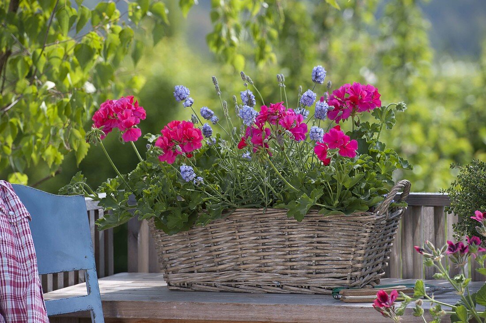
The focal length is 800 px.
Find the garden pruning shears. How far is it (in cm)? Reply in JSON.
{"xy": [388, 288], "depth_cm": 149.6}
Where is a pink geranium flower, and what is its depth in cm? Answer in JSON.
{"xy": [120, 117], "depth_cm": 149.3}
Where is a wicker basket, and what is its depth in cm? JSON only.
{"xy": [281, 250], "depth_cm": 153.3}
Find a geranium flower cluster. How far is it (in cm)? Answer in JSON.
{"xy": [272, 120], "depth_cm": 142.4}
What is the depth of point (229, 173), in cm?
155.0
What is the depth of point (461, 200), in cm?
154.6
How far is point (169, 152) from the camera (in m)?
1.461
